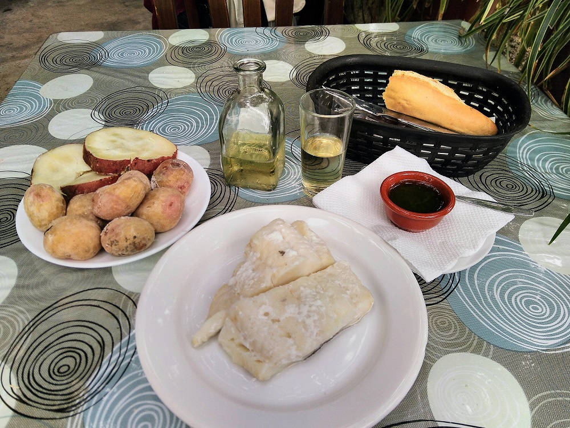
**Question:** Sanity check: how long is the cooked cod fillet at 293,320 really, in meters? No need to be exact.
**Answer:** approximately 0.11 m

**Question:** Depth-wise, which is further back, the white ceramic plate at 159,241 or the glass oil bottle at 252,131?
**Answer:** the glass oil bottle

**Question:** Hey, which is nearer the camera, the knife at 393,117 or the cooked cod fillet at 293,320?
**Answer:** the cooked cod fillet

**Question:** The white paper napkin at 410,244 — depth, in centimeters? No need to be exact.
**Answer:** approximately 48 cm

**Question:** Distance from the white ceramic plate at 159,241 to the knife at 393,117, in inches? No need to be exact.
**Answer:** approximately 12 in

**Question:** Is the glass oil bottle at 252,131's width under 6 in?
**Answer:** yep

